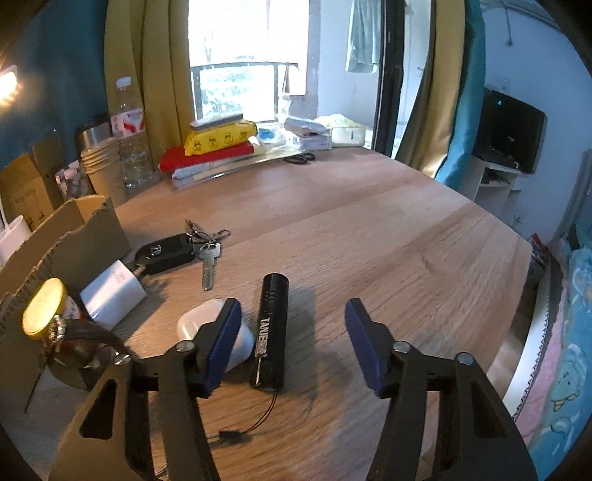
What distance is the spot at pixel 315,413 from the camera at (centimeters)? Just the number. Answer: 10.8
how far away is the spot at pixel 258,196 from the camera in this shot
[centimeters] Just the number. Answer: 30.7
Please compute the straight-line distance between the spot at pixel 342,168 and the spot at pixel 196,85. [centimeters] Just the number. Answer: 205.0
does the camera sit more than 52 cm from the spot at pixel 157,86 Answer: No.
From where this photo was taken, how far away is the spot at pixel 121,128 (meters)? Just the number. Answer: 0.289
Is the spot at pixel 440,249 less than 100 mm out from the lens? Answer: No.
